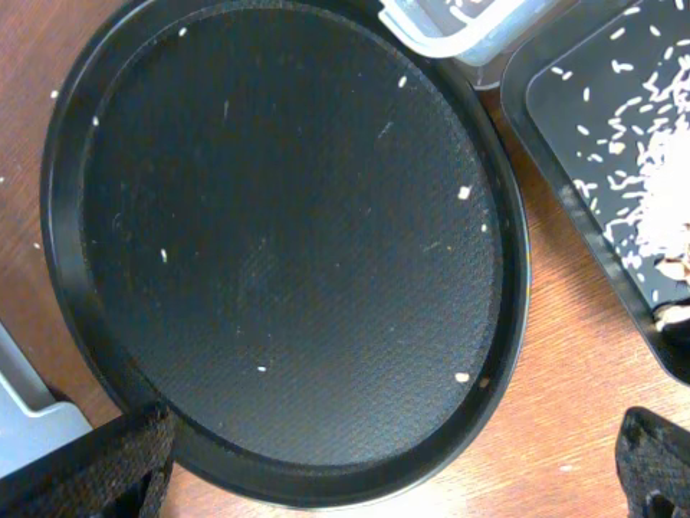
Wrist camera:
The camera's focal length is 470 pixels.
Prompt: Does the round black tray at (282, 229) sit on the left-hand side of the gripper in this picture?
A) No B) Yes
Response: B) Yes

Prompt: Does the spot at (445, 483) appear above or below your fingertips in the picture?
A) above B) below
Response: B) below

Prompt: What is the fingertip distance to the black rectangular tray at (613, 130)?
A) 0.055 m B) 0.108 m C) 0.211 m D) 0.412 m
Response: C) 0.211 m

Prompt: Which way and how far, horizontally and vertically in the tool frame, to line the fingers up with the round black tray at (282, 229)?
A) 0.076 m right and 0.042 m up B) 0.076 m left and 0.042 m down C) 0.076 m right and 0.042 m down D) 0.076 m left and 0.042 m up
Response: B) 0.076 m left and 0.042 m down

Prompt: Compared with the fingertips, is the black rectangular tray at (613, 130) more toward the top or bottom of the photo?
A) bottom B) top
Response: B) top

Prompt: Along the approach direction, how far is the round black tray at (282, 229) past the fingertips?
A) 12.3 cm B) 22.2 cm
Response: B) 22.2 cm

